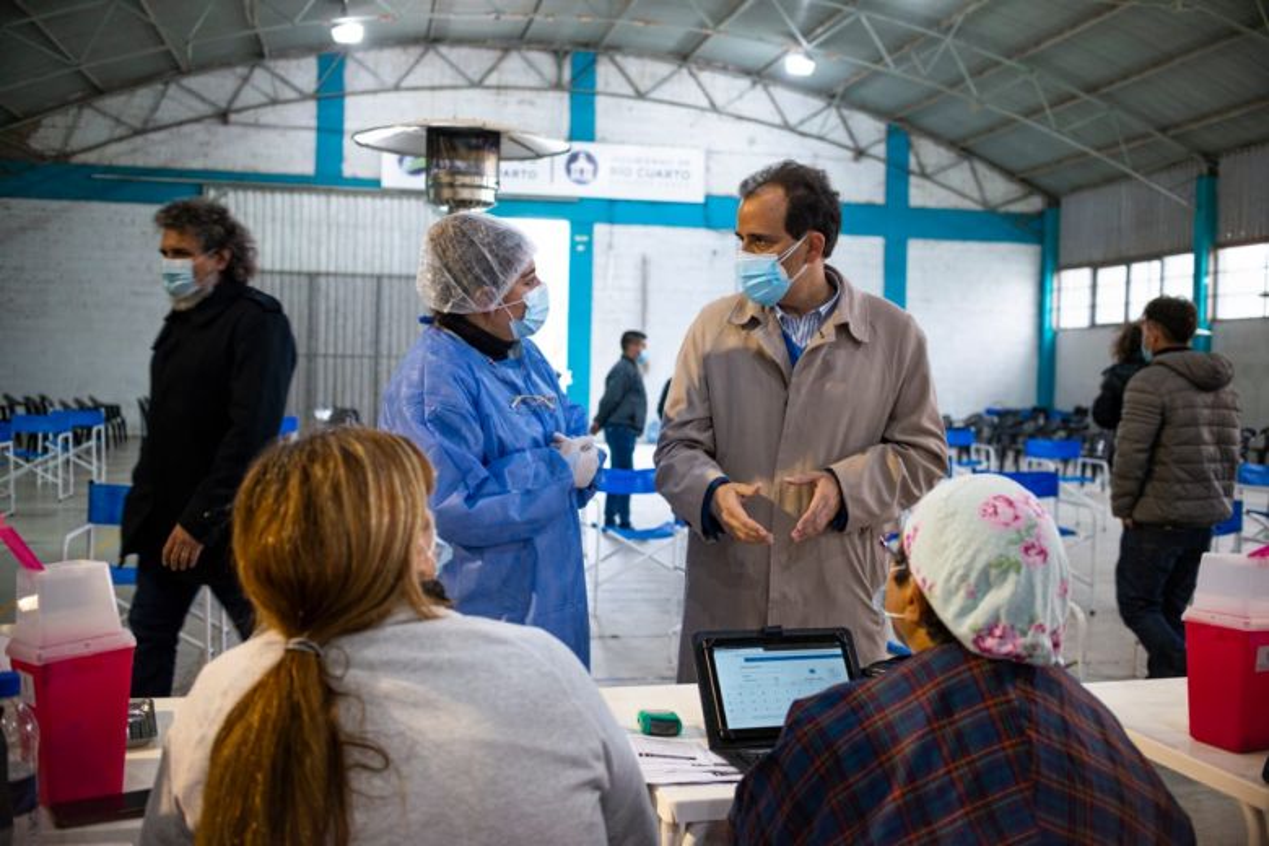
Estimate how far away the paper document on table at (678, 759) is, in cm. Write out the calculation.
Opposite edges: (641, 769), (738, 769)
Actual size ≈ 15.1 cm
Size in the image = 738 - 641 = 97 px
Focal length ≈ 1080 px
Depth = focal length * actual size / size in the image = 1080 * 15.1 / 97 = 168.1 cm
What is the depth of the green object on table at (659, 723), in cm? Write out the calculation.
Opposite edges: (637, 723), (682, 724)
Actual size ≈ 7.4 cm
Size in the image = sqrt((682 - 637)^2 + (724 - 723)^2) = 45 px
Depth = focal length * actual size / size in the image = 1080 * 7.4 / 45 = 177.6 cm
